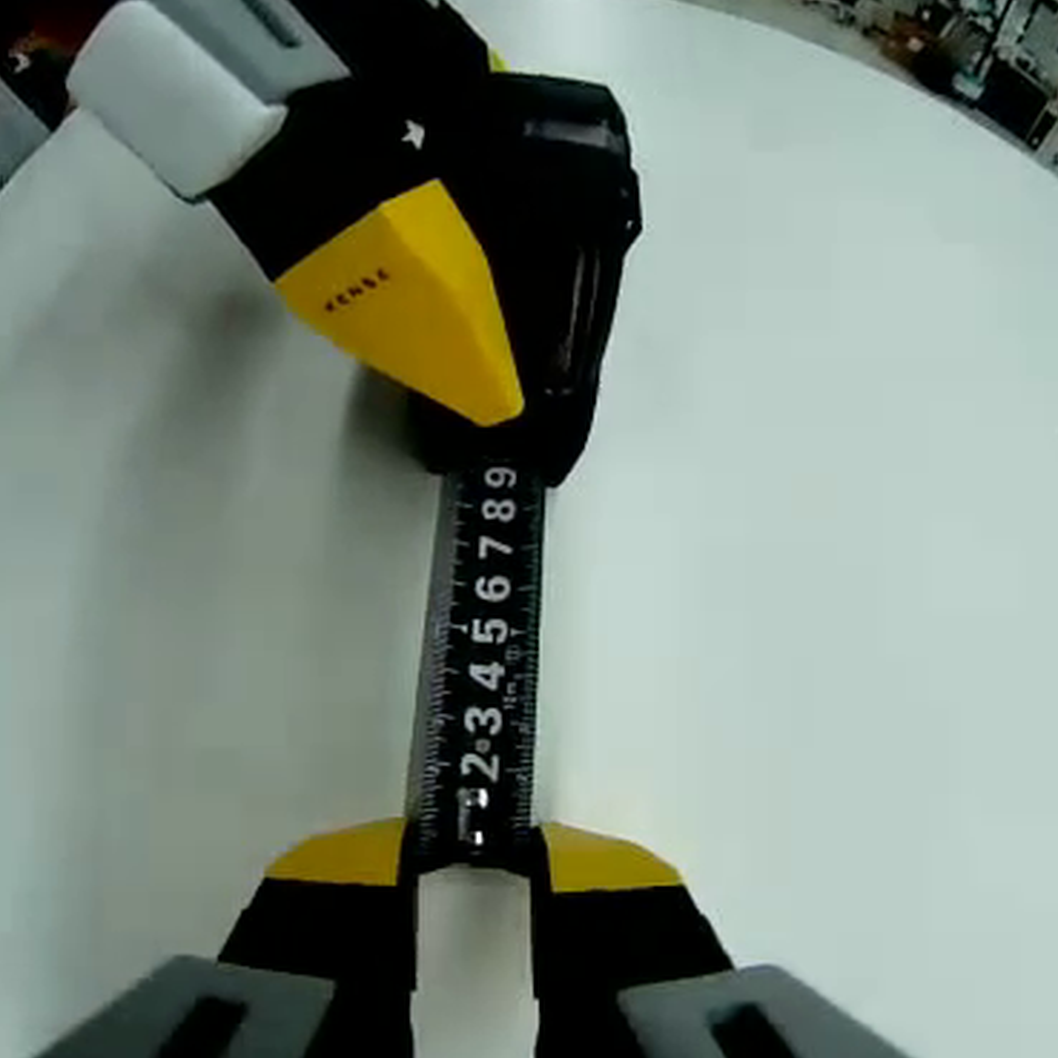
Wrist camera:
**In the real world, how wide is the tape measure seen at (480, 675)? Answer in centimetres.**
2.4 centimetres

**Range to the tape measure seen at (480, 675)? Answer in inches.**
4.9 inches

